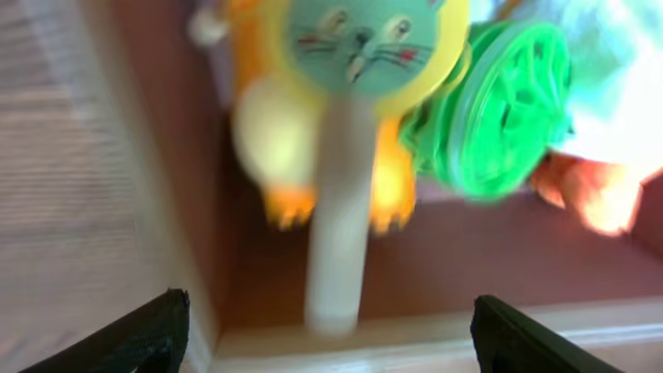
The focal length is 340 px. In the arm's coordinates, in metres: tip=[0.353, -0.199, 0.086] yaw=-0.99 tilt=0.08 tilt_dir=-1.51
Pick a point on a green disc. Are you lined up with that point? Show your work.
Green disc: at (497, 114)
Where the gripper would land: (320, 167)
Gap right in the picture ≈ 0.047 m
Gap up in the picture ≈ 0.049 m
Picture right, in the arm's axes = (cos(yaw), sin(yaw)) = (cos(-0.99), sin(-0.99)) = (0.549, -0.836)
Picture up, in the arm's axes = (-sin(yaw), cos(yaw)) = (0.836, 0.549)
Move = gap right × picture right + gap up × picture up = 0.047 × (0.549, -0.836) + 0.049 × (0.836, 0.549) = (0.067, -0.012) m
Goal = tip + move = (0.353, -0.199) + (0.067, -0.012) = (0.420, -0.211) m
Distance to move = √(0.067² + (-0.012)²) = 0.068 m
Lined up (within 0.02 m)? 0.068 ≥ 0.02, so no
